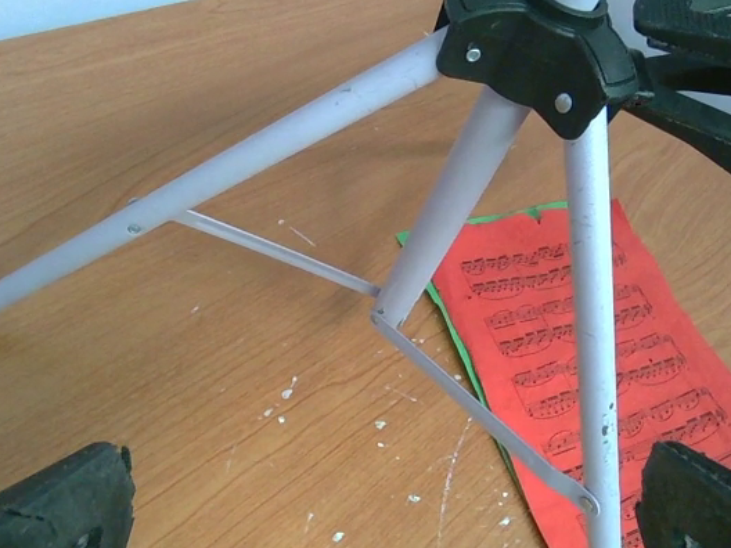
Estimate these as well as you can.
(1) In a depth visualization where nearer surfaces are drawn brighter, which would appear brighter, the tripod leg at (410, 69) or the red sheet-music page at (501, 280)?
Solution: the tripod leg
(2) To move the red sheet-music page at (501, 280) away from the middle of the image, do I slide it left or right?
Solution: right
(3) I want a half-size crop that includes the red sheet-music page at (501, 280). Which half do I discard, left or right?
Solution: left
